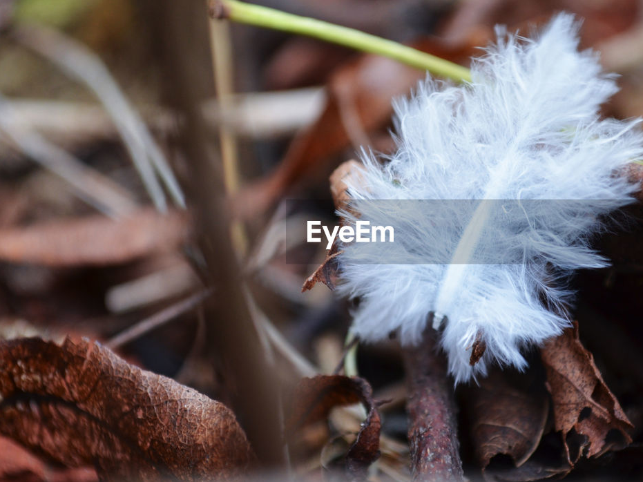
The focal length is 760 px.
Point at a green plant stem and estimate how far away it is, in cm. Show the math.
Position in the image: (336, 35)
Opposite edges: (210, 3), (469, 72)
Apparent size = √((469 − 210)² + (72 − 3)²) = 268 px
Actual size ≈ 3.2 cm
Distance from the camera = focal length × actual size ÷ apparent size = 760 × 3.2 ÷ 268 = 9.1 cm
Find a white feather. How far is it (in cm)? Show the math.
Position in the image: (493, 159)
Opposite edges: (408, 343), (575, 22)
Apparent size = √((575 − 408)² + (343 − 22)²) = 362 px
Actual size ≈ 3.8 cm
Distance from the camera = focal length × actual size ÷ apparent size = 760 × 3.8 ÷ 362 = 8.0 cm
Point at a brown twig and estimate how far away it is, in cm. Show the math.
Position in the image: (158, 319)
Opposite edges: (106, 346), (212, 290)
Apparent size = √((212 − 106)² + (346 − 290)²) = 120 px
Actual size ≈ 1.5 cm
Distance from the camera = focal length × actual size ÷ apparent size = 760 × 1.5 ÷ 120 = 9.5 cm
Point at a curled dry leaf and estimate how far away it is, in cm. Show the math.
Position in the image: (582, 400)
Opposite edges: (557, 338), (603, 451)
Apparent size = √((603 − 557)² + (451 − 338)²) = 122 px
Actual size ≈ 1.2 cm
Distance from the camera = focal length × actual size ÷ apparent size = 760 × 1.2 ÷ 122 = 7.5 cm
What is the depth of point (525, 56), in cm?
8.6
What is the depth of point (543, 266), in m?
0.078
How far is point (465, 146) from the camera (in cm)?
8.0
